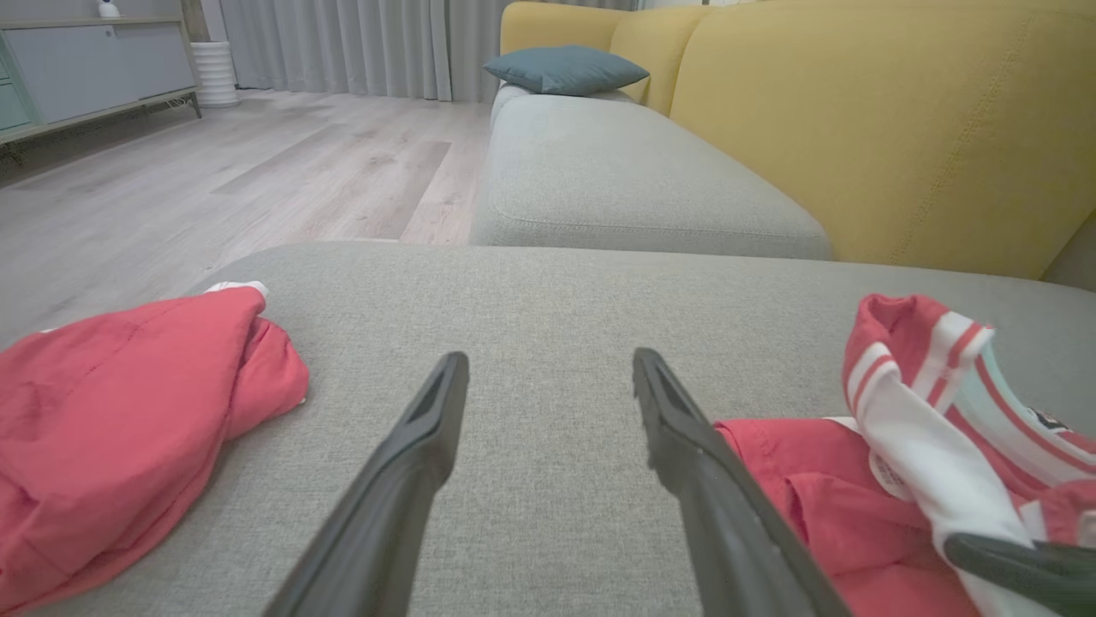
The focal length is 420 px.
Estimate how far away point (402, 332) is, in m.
0.285
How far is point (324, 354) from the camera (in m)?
0.264
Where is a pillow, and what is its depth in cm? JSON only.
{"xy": [564, 68], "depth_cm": 150.2}
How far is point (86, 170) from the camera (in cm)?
152.6
